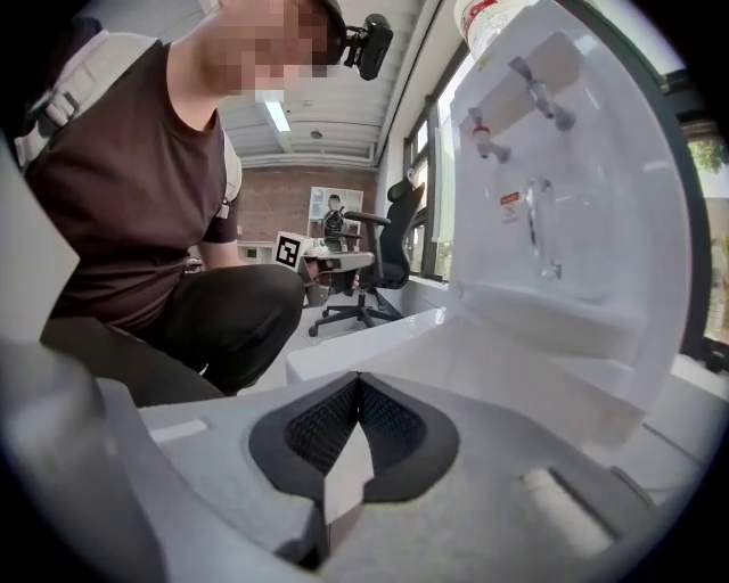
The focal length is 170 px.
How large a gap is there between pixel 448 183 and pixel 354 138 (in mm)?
2544

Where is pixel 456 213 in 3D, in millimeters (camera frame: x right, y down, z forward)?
(166, -126, 262)

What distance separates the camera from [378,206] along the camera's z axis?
306.4cm

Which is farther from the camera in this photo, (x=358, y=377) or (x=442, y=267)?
(x=442, y=267)

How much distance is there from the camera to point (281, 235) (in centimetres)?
32.0

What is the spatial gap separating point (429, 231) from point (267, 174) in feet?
12.362

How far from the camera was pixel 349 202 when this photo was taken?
339.3 cm

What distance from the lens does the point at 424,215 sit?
170.1cm

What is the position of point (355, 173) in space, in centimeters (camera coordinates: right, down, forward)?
(-9.9, -241.7, 330.5)

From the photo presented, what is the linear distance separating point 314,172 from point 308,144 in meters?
0.625

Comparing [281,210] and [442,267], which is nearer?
[442,267]

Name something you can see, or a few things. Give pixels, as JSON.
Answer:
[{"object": "door", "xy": [375, 341]}]

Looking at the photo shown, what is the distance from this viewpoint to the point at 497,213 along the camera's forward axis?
0.202 meters

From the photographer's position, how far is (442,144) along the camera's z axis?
1.347 m

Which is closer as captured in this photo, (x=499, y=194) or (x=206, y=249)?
(x=499, y=194)

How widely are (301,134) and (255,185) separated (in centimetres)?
151.4

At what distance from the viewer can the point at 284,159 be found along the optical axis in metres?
3.003

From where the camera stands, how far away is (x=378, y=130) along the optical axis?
246.0 centimetres
